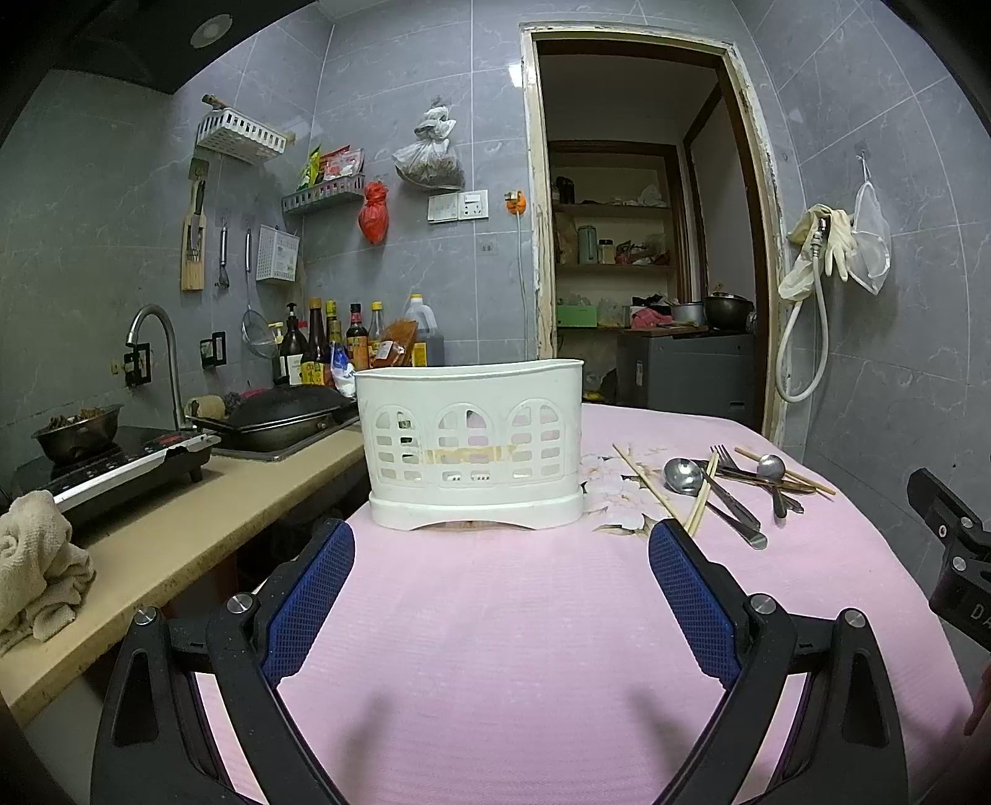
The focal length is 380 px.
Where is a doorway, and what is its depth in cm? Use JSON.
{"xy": [658, 261], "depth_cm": 204.7}
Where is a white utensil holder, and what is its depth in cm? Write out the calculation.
Position in the image: (459, 443)
Edges: (366, 453), (580, 442)
Size in the image = sqrt((580 - 366)**2 + (453 - 442)**2) = 214 px
True size ~ 17.3 cm
Distance from the camera = focal length * true size / size in the image = 380 * 17.3 / 214 = 30.7 cm
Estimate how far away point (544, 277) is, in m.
0.981
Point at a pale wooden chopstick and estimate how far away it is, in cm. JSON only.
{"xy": [741, 451], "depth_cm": 42.5}
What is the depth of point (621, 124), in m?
1.760
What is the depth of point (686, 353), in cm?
127.5
